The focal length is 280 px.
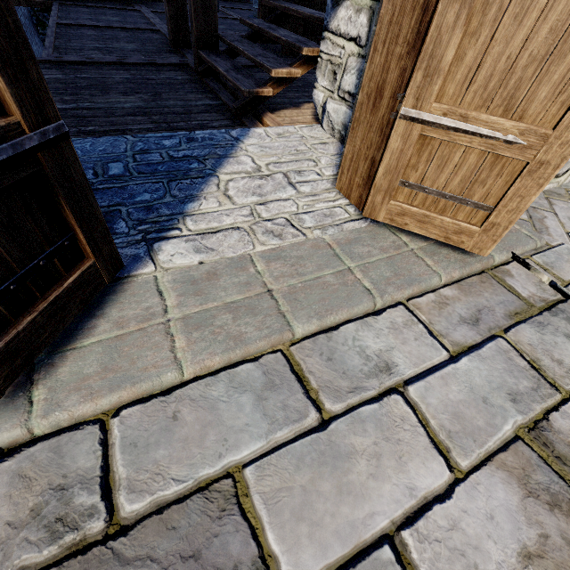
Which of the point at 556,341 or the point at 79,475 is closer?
the point at 79,475

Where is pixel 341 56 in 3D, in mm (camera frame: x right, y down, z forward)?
(543, -2193, 2736)

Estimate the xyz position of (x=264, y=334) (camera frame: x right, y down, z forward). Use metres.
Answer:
(-0.10, 0.24, 1.37)

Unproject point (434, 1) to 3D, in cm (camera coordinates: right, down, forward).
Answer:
(68, -130, 130)

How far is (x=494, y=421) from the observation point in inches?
48.5

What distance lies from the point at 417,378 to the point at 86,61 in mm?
5821

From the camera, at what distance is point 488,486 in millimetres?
1085

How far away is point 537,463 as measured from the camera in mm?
1166

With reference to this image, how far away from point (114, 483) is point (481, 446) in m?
1.39

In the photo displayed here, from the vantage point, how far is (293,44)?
314cm

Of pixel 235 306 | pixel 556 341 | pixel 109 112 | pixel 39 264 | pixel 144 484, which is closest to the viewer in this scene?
pixel 144 484

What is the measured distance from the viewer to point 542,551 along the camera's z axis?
0.98 meters

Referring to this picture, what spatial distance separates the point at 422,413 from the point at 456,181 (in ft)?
4.23

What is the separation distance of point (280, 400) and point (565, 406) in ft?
4.44

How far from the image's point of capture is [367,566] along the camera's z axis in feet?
2.92

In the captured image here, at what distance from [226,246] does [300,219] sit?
597 mm

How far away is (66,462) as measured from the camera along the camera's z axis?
3.22 feet

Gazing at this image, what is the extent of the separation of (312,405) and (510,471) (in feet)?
2.69

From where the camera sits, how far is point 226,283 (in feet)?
5.10

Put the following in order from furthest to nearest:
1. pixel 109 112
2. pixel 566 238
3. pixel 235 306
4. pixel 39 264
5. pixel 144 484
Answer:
pixel 109 112 > pixel 566 238 > pixel 235 306 > pixel 39 264 > pixel 144 484

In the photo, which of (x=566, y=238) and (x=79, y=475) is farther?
(x=566, y=238)

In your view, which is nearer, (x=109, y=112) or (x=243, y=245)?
(x=243, y=245)

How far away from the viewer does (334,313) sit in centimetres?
150
